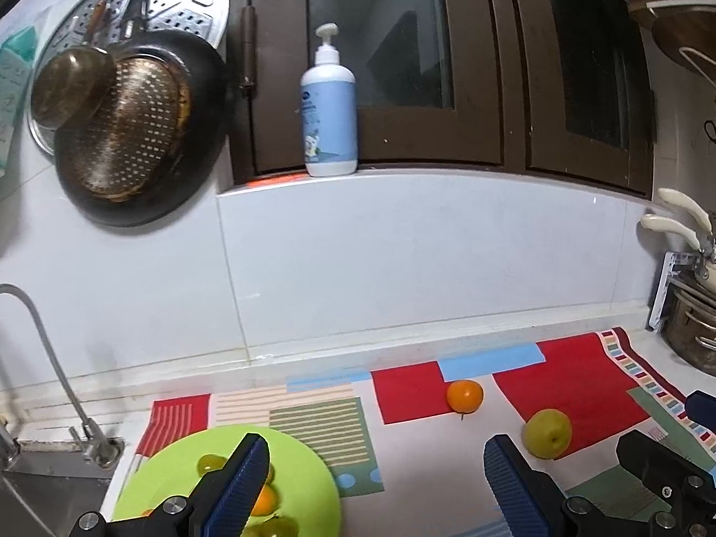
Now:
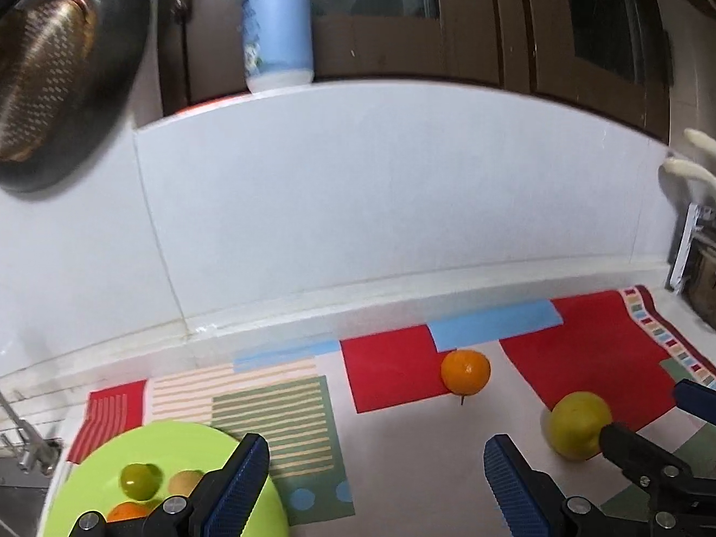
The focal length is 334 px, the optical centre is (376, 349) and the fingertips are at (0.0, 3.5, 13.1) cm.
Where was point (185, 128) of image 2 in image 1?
[260, 200]
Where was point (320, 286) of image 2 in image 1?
[356, 329]
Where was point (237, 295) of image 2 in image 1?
[292, 333]
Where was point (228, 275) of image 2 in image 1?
[287, 317]
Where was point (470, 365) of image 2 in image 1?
[468, 391]
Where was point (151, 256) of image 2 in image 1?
[224, 296]
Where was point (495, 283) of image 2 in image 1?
[492, 330]
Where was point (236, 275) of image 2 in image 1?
[293, 317]
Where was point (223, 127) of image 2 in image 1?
[291, 203]
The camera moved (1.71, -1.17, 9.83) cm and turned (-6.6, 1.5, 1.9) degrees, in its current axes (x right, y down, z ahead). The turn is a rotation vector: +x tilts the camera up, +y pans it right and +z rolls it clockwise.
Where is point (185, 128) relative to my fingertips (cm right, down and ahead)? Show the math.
Same point in image 1: (260, 200)
Lens distortion: too large to triangulate
Depth: about 19.1 cm
Right of the camera: about -15.3 cm
Down from the camera: about -17.7 cm
Offset = (right, down, depth) - fingertips = (-15.3, -17.7, 19.1) - (0.0, 3.5, 13.1) = (-15.3, -21.2, 6.0) cm
Between the fingers? no
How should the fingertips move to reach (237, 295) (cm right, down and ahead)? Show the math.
Same point in image 1: (292, 333)
Lens distortion: too large to triangulate
Depth: about 29.4 cm
Right of the camera: about -13.2 cm
Down from the camera: about -5.1 cm
Offset = (right, down, depth) - fingertips = (-13.2, -5.1, 29.4) - (0.0, 3.5, 13.1) = (-13.2, -8.6, 16.3) cm
Between the fingers? no
